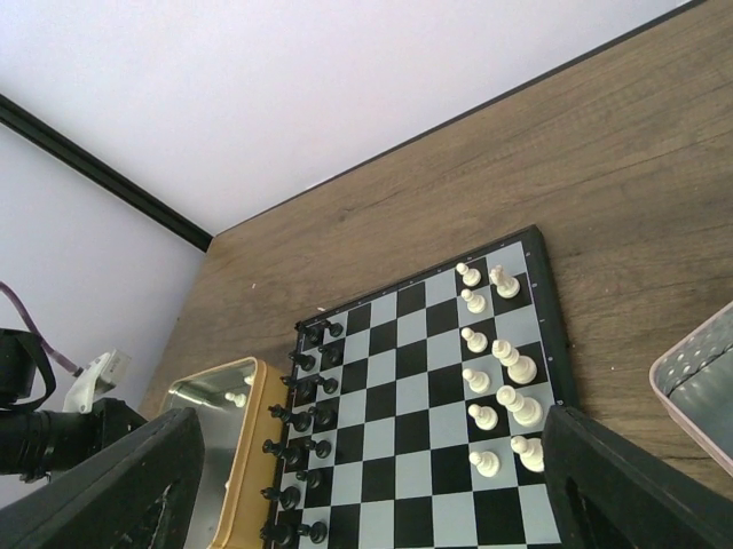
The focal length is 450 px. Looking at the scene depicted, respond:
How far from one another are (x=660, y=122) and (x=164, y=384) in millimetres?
722

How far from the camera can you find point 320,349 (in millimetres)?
440

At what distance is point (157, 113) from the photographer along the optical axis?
684mm

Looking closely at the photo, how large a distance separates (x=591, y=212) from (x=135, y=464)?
0.38 m

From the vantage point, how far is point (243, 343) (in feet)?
2.00

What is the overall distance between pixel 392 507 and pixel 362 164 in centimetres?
49.7

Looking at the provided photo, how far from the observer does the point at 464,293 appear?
357 mm

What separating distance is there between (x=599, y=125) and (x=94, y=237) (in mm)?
794

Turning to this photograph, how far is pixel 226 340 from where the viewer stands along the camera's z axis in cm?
64.7

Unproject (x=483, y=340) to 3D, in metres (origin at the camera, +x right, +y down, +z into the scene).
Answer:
(0.093, 0.051, 0.347)

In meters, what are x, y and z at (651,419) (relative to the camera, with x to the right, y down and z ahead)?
(0.173, 0.088, 0.267)

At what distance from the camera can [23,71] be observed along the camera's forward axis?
657mm

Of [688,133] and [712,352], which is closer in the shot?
[712,352]

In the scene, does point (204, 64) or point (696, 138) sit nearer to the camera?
point (696, 138)

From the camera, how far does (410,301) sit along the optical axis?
42.6 cm

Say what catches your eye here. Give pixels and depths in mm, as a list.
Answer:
- pink tray [701,378]: 259 mm

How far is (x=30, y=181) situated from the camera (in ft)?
2.38

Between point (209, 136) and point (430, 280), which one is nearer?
point (430, 280)
